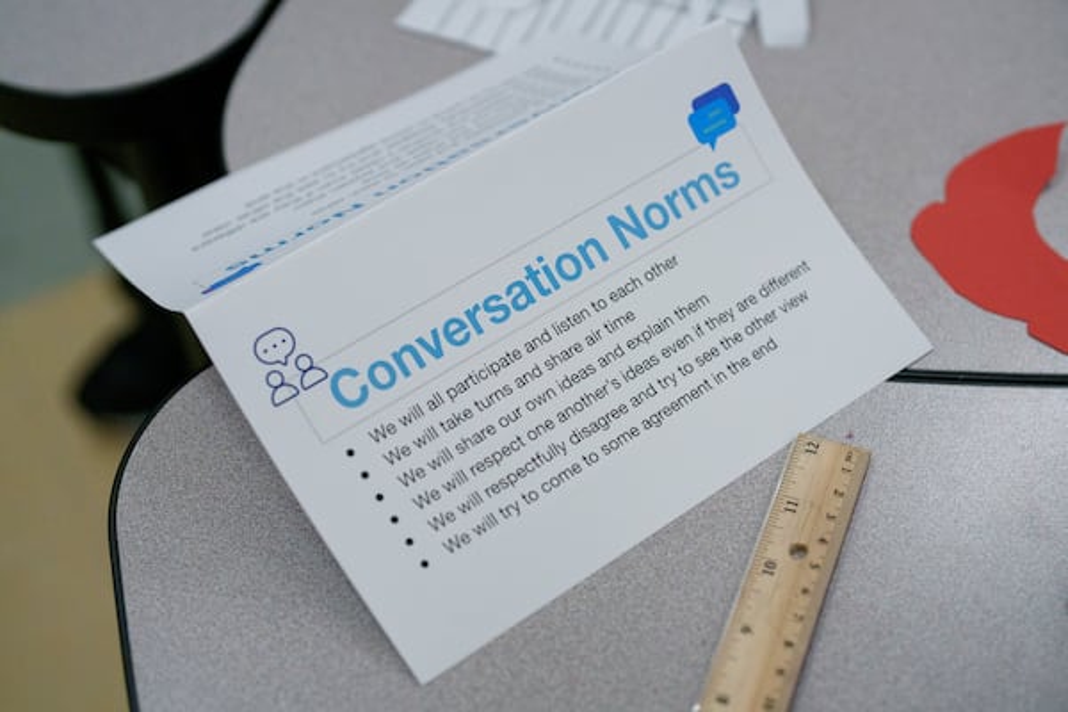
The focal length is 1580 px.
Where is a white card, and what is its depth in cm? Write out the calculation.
Location: (552, 349)
Edge pixels: (296, 493), (819, 200)
Span in the image = √((819 - 296)² + (493 - 200)²) = 599 px
Real span ≈ 21.3 cm
Distance from the camera = focal length · real span / span in the image = 1580 · 21.3 / 599 = 56.2 cm
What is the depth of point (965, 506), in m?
0.562
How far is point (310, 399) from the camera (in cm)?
53.9
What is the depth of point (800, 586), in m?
0.542
